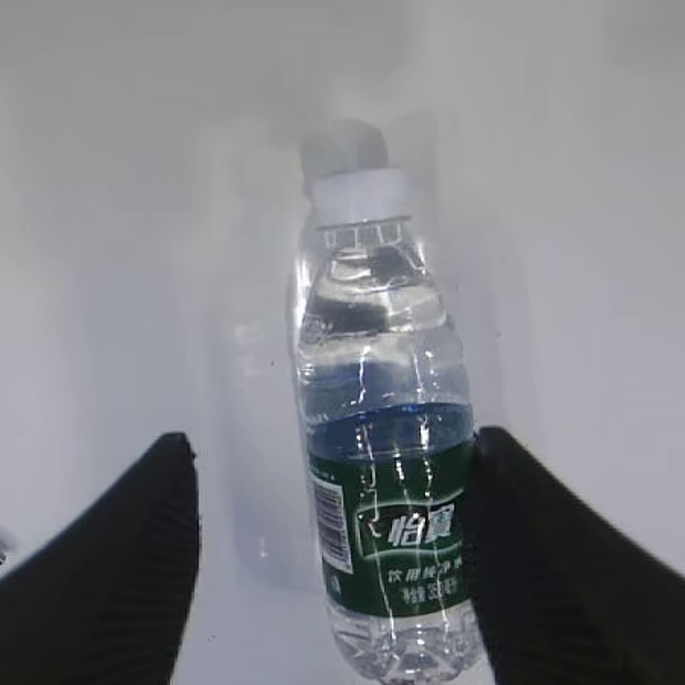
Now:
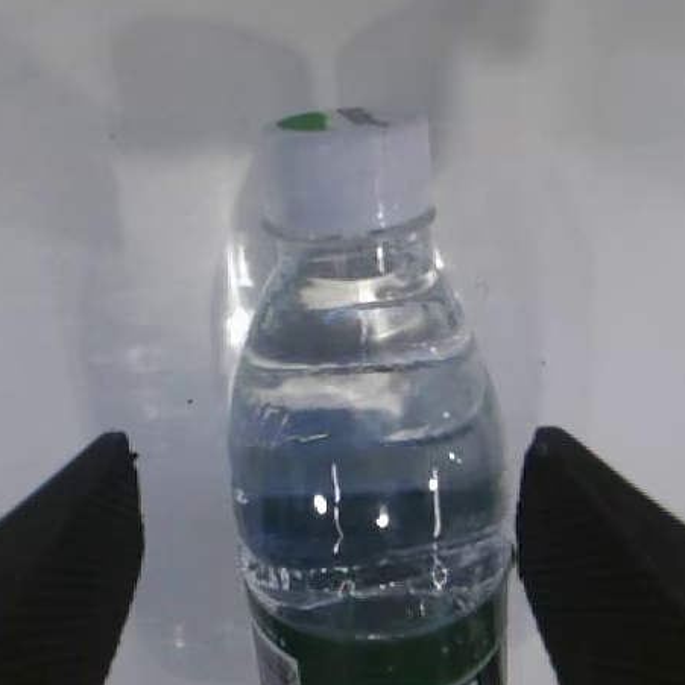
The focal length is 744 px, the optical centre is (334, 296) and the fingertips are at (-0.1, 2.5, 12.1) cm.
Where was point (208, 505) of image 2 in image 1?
[282, 439]
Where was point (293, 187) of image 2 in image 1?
[332, 200]
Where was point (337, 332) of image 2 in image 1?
[356, 280]
